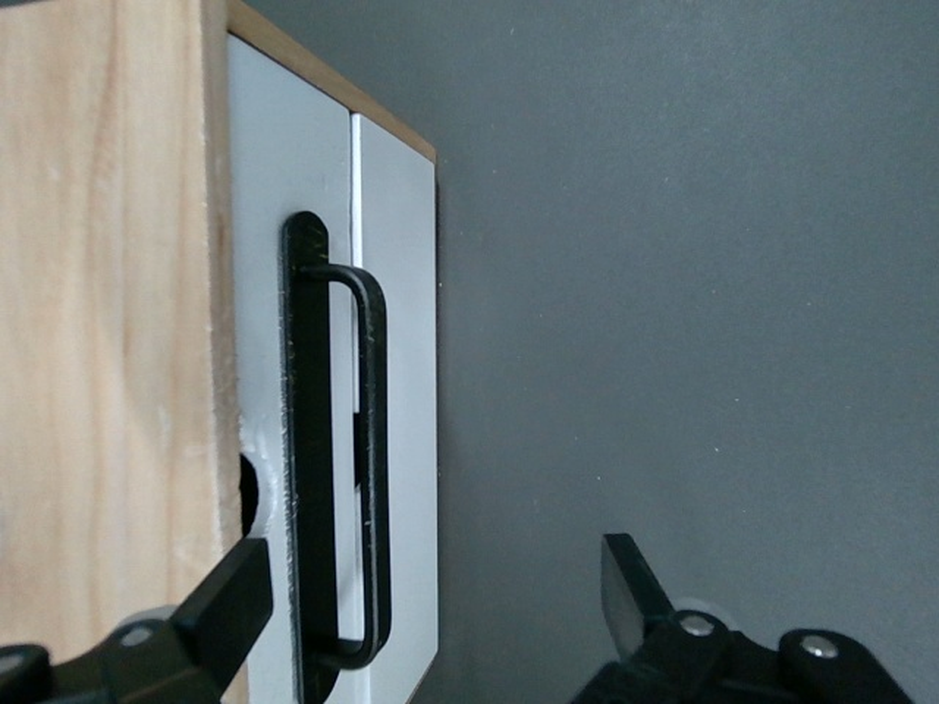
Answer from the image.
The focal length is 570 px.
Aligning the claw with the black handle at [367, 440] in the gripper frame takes 1.3 in left and 0.9 in up.
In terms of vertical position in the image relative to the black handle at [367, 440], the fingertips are further down.
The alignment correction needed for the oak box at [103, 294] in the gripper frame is 4.5 in left and 3.2 in up.
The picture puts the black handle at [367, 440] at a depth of 8.9 in.
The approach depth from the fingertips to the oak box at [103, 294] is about 1.3 in.
